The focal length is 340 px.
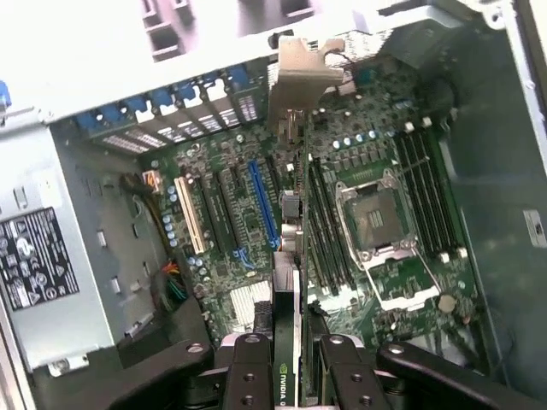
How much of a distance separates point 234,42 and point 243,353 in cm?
20.3

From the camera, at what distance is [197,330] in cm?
33.5

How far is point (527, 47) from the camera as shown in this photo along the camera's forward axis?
0.741ft

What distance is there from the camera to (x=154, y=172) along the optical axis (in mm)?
363

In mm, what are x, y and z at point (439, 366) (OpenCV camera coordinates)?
(45, 43, 90)

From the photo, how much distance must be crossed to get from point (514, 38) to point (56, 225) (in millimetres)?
341

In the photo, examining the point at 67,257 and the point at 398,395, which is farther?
the point at 67,257

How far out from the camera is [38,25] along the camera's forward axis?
392mm

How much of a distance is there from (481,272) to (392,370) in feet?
1.096

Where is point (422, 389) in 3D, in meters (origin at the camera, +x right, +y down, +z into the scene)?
(0.041, 0.049, 0.091)

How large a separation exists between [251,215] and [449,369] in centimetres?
30.1

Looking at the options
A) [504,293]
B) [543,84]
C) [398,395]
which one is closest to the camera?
[398,395]

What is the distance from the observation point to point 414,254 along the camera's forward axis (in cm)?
36.4

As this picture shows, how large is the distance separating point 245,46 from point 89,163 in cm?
15.9

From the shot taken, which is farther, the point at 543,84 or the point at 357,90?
the point at 357,90

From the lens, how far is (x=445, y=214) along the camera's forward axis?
1.226ft

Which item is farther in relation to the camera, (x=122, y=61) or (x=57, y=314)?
(x=122, y=61)

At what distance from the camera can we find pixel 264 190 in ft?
1.242

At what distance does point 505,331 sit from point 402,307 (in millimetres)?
126

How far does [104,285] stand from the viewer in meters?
0.248

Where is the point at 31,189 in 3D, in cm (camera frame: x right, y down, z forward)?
(-17.1, -1.4, 23.5)

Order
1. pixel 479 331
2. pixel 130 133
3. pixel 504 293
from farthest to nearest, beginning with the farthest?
pixel 479 331, pixel 504 293, pixel 130 133

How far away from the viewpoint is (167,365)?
9.0cm
